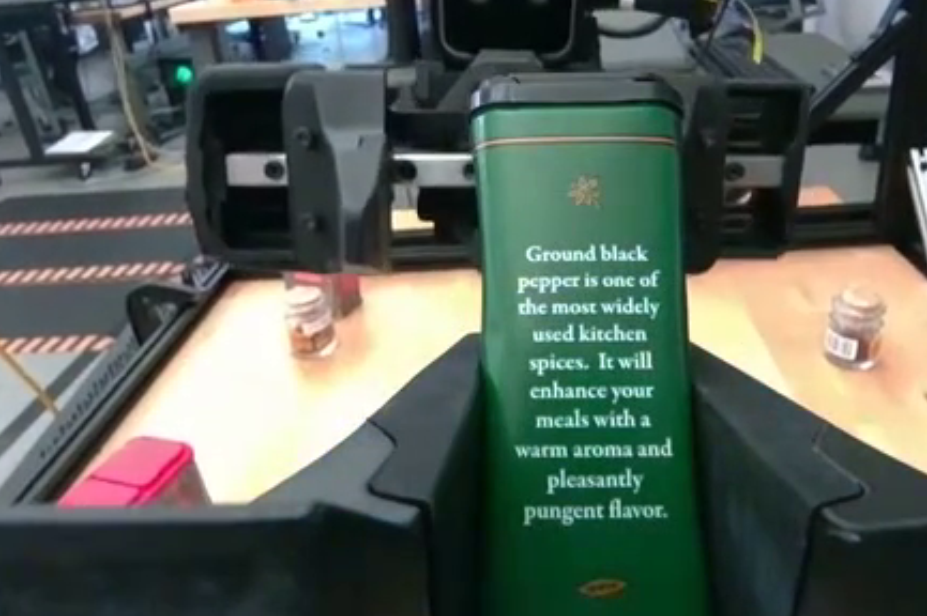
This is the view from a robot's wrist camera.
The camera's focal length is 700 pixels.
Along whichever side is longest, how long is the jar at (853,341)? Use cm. 6.5 centimeters
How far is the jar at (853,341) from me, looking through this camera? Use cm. 54.4 centimeters
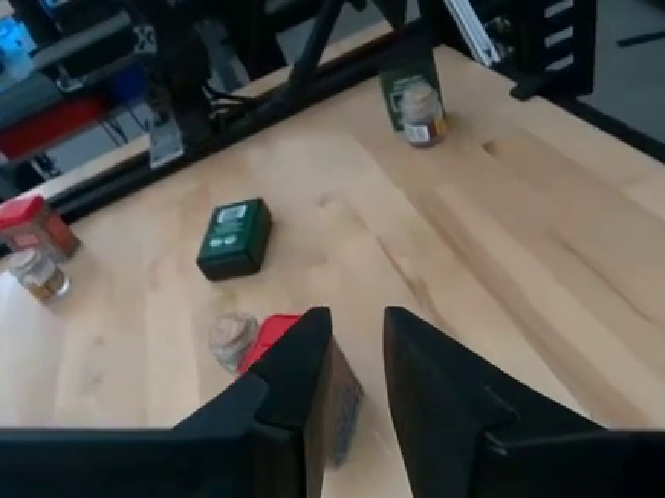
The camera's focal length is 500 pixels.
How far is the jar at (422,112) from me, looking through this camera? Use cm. 50.4 centimeters
